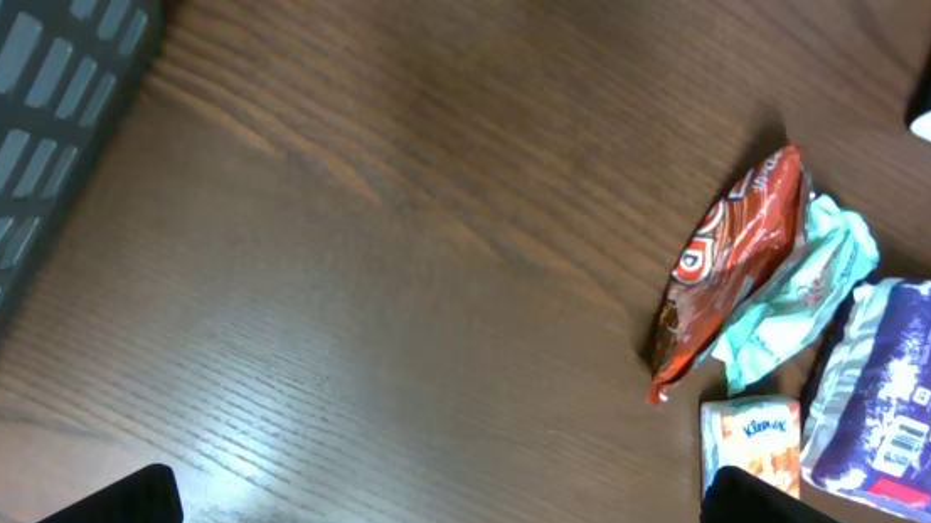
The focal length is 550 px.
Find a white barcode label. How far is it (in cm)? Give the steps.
Position in the image: (904, 438)
Endpoints: (888, 473), (914, 420)
Span in the image = √((914 − 888)² + (473 − 420)²) = 59 px
Physical span ≈ 3.3 cm
Distance from the camera = focal length × physical span ÷ span in the image = 550 × 3.3 ÷ 59 = 30.8 cm
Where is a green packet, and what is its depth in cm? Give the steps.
Position in the image: (778, 322)
Endpoints: (732, 392), (857, 214)
Span in the image = √((857 − 732)² + (392 − 214)²) = 218 px
Physical span ≈ 12.4 cm
Distance from the camera = focal length × physical span ÷ span in the image = 550 × 12.4 ÷ 218 = 31.3 cm
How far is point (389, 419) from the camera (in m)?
0.324
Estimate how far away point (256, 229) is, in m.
0.304
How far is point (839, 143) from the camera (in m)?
0.342
